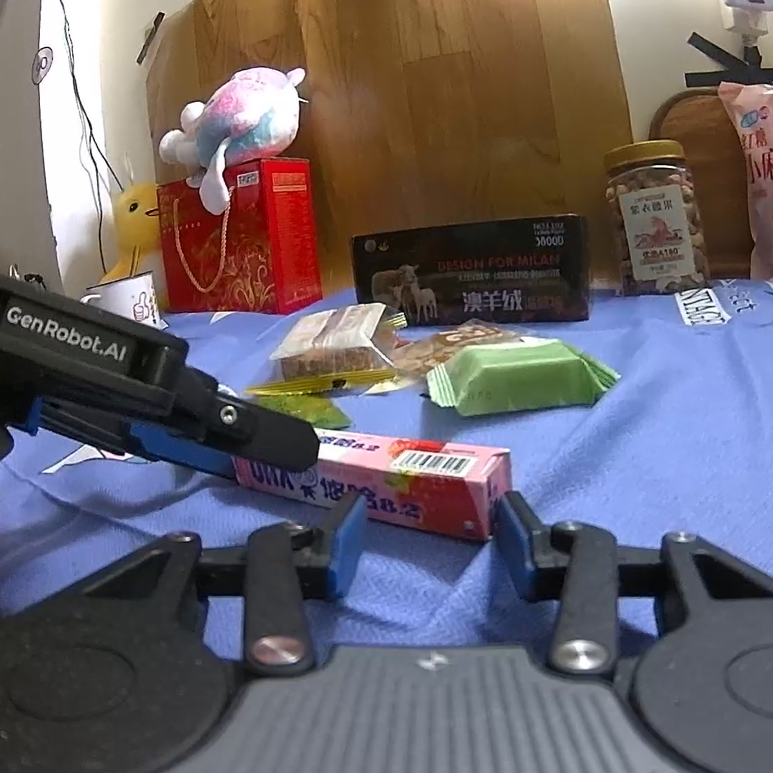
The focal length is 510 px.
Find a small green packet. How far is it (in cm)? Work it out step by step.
Location: (532, 373)
Edge pixels: (427, 383), (608, 367)
Apparent span = sqrt((608 - 427)**2 + (383 - 367)**2) = 182 px
Real span ~ 9.3 cm
Distance = focal length * real span / apparent span = 510 * 9.3 / 182 = 26.1 cm
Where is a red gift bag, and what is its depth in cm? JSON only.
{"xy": [249, 258], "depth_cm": 59.8}
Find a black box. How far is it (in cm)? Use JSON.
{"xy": [498, 270], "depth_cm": 40.7}
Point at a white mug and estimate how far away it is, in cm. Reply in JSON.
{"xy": [131, 299], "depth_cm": 52.9}
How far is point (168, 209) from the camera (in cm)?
62.2
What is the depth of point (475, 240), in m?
0.41
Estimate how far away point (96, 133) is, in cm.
76.3
